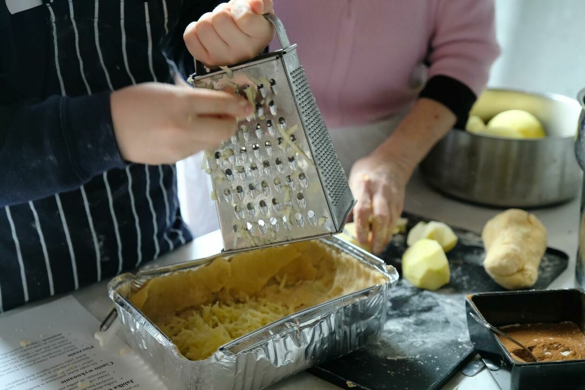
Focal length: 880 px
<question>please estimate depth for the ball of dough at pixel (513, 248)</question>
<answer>About 104.4 centimetres.</answer>
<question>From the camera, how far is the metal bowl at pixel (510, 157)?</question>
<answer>About 120.9 centimetres.</answer>
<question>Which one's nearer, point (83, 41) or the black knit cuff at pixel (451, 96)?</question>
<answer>Point (83, 41).</answer>
